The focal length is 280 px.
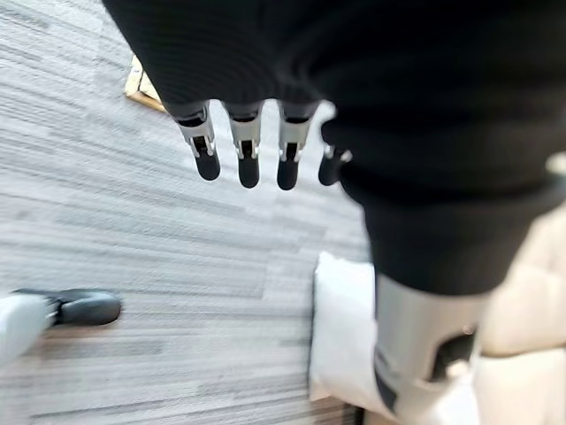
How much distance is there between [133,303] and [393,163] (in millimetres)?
643

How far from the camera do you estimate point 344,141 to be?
0.06m

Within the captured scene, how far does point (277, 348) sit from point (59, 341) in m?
0.48

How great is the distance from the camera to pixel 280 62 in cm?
6.3

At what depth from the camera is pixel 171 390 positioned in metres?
0.61

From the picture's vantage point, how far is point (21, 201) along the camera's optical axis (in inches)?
18.98

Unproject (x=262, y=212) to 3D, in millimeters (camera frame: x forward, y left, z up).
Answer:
(735, 68, 43)

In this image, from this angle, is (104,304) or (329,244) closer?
(104,304)

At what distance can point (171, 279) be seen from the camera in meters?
0.61

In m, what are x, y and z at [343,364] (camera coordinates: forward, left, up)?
(0.734, -0.147, -0.360)

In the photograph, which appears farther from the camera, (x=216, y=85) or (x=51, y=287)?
(x=51, y=287)

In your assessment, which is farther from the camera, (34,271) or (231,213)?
(231,213)

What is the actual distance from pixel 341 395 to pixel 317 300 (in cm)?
25.8

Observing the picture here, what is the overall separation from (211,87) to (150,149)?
59.1 centimetres

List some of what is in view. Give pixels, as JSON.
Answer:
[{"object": "white cushion", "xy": [340, 337]}]

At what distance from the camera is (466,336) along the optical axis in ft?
0.20

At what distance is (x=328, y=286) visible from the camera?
2.631 feet

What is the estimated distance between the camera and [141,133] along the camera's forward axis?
0.58 meters
